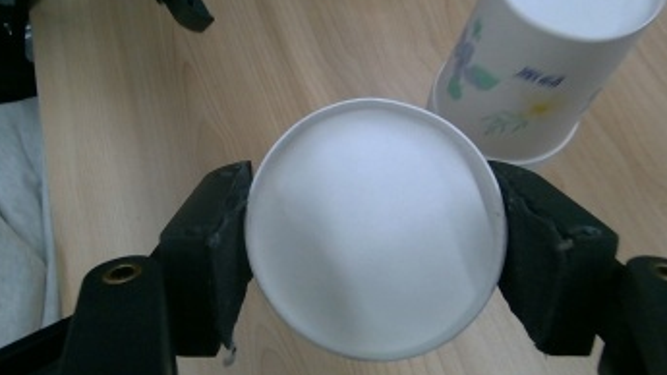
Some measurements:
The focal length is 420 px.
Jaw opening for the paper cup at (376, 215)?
4.6 cm
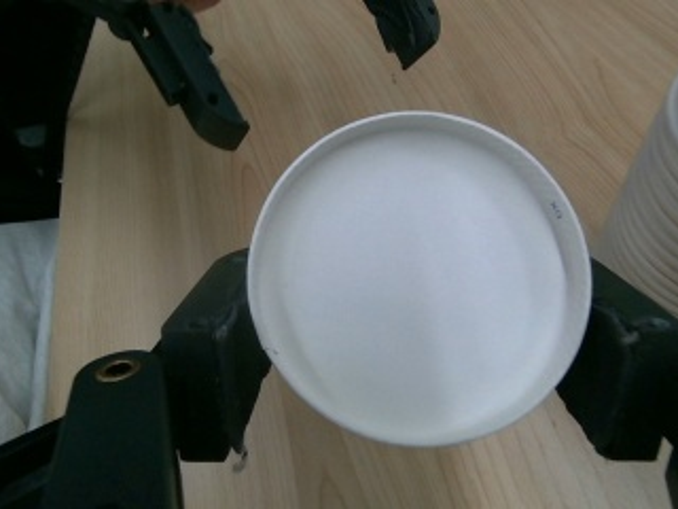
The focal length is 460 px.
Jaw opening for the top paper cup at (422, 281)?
5.6 cm
